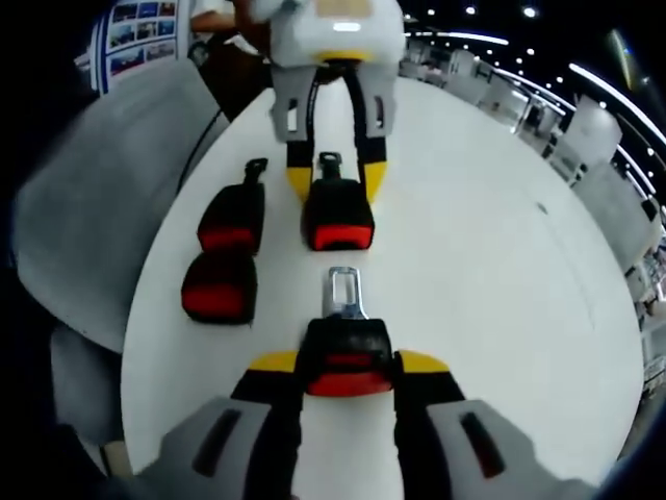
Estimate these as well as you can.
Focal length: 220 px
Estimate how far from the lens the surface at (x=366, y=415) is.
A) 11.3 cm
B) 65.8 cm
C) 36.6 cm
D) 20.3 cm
A)
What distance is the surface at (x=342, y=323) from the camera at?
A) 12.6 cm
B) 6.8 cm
A)
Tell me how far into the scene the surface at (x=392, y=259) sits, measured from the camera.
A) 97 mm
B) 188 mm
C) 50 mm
B)
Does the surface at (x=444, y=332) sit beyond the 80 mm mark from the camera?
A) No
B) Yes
B)
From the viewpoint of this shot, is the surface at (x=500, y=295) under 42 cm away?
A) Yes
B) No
A)
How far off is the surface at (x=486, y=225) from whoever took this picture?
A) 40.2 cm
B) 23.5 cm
B)
